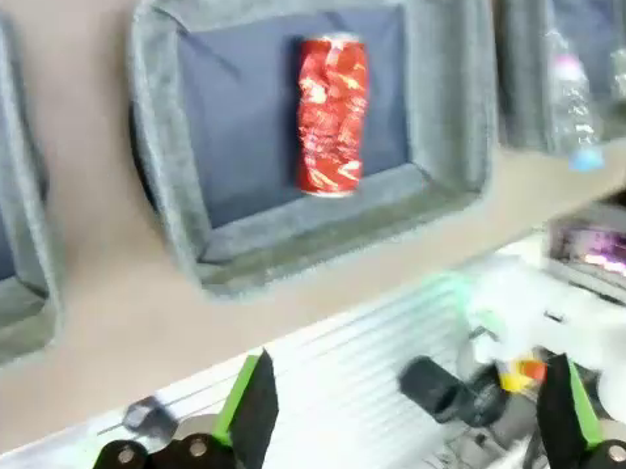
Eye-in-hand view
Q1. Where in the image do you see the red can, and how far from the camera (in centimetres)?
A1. (333, 114), 35.6 cm

